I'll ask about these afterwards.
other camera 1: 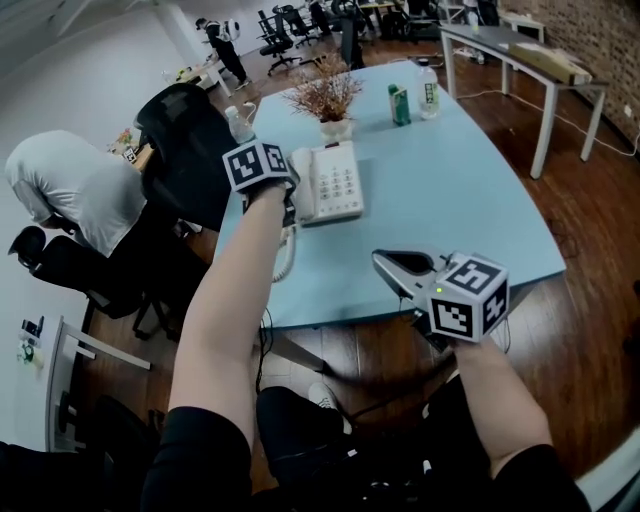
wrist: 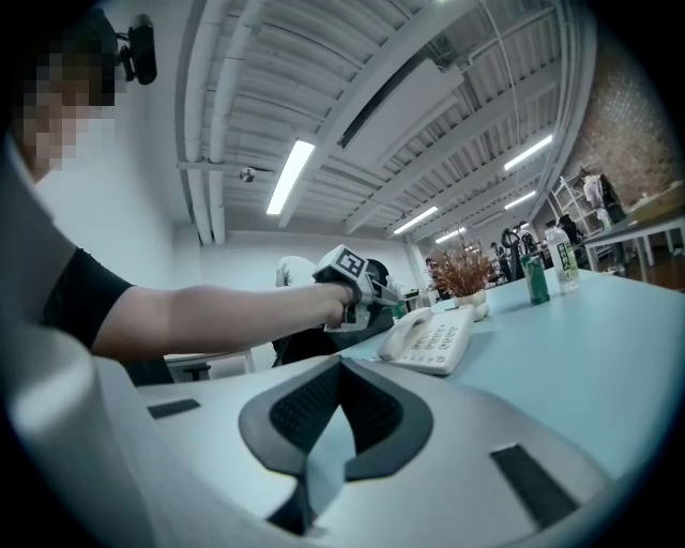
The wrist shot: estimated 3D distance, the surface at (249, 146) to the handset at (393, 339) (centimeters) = 248
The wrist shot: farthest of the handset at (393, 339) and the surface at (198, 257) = surface at (198, 257)
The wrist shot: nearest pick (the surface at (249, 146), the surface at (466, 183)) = surface at (249, 146)
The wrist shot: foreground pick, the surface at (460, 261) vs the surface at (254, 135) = surface at (460, 261)
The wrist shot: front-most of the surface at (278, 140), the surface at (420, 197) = surface at (278, 140)
